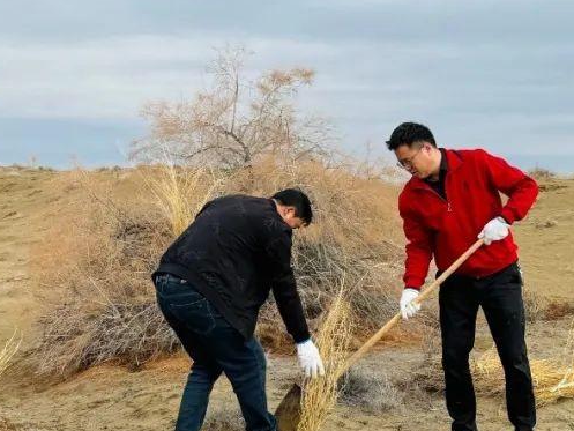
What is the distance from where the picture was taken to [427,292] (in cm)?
460

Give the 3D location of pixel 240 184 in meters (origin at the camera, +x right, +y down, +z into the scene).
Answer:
(-0.42, -0.29, 8.44)

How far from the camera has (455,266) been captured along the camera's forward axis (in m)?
4.47

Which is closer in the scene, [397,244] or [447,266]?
[447,266]

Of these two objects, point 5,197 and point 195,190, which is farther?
point 5,197

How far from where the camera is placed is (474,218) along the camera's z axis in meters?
4.59

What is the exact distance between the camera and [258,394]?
4.54 meters

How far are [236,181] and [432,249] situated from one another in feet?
12.5

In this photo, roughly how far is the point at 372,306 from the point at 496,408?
264 cm

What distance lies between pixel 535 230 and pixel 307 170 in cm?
721

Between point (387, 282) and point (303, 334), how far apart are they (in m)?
3.88

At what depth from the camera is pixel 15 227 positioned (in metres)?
18.9

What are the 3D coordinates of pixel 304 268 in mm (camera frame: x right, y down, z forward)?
(165, 485, 8172)

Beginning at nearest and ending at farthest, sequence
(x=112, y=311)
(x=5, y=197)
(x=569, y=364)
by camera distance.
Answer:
(x=569, y=364) < (x=112, y=311) < (x=5, y=197)

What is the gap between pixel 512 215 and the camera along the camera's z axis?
14.6 ft

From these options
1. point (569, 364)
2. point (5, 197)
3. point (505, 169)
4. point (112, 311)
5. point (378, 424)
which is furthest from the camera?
point (5, 197)

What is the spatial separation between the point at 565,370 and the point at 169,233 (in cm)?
377

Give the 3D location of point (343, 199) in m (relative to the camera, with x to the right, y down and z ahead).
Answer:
(0.55, -0.15, 8.52)

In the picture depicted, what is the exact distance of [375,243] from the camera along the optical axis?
8681 millimetres

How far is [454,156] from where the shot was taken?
464 cm

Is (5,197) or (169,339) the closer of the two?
(169,339)

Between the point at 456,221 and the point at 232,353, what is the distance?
4.35 feet

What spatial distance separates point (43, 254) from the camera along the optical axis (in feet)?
28.1
